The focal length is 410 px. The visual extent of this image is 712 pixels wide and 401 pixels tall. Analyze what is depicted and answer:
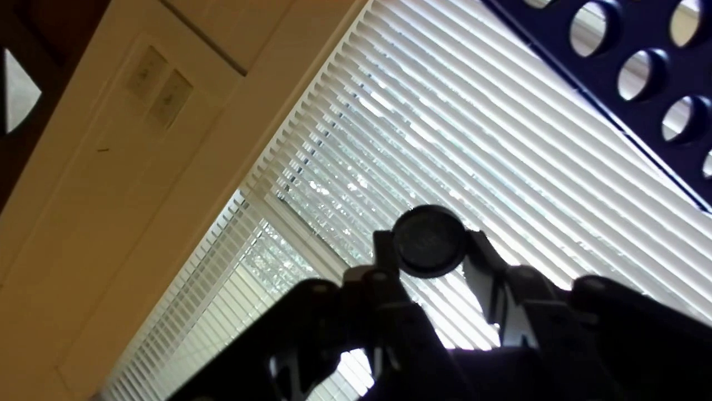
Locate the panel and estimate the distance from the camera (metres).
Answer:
[647, 114], 0.197 metres

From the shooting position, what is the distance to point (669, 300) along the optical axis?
536mm

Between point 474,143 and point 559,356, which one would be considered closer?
point 559,356

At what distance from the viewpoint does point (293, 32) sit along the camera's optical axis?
0.737 meters

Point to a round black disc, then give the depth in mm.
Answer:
[428, 240], 171 mm

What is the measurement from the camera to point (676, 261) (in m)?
0.525

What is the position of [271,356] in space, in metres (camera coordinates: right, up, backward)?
(-0.020, -0.034, -0.092)

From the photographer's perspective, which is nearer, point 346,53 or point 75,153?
point 346,53

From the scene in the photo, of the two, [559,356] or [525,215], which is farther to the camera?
[525,215]

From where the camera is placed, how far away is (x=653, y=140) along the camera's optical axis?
20.2cm

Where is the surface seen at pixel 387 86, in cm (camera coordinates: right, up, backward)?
(4.8, 19.7, -68.1)

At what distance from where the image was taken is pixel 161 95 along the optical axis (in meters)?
0.862

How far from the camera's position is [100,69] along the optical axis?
0.931 meters

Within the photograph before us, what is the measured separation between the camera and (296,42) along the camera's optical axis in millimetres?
733

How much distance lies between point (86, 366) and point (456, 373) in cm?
113.4

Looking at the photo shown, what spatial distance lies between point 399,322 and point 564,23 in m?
0.166

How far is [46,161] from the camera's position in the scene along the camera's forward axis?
100.8cm

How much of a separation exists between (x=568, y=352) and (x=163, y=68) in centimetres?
95.2

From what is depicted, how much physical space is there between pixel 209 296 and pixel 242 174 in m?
0.278
